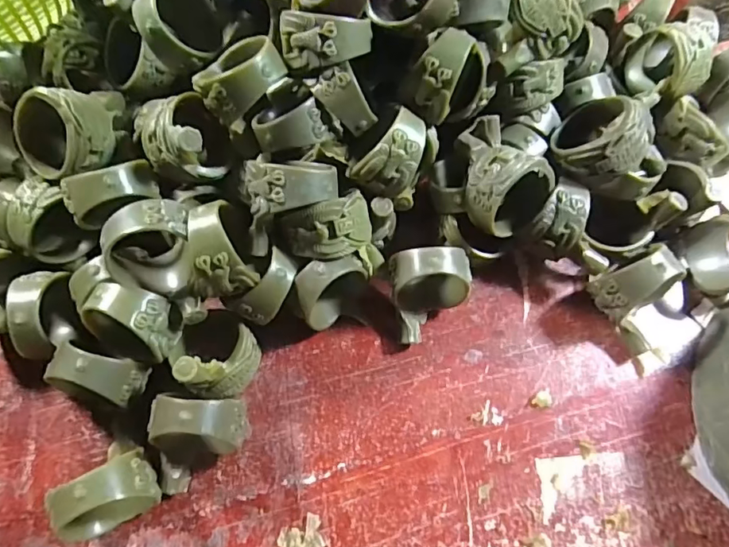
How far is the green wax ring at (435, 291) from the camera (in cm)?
16.8
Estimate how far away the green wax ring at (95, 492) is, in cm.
14.0
